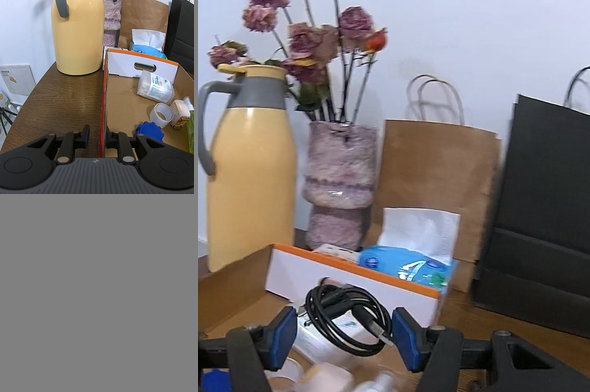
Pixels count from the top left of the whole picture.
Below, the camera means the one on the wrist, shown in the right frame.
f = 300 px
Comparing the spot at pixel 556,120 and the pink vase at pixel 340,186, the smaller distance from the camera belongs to the spot at pixel 556,120.
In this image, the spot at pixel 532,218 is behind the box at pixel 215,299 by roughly 14.0 centimetres.
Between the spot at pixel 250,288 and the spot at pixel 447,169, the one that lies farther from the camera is the spot at pixel 447,169.
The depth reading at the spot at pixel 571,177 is 38.9 centimetres.
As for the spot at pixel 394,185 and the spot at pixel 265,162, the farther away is the spot at pixel 394,185.
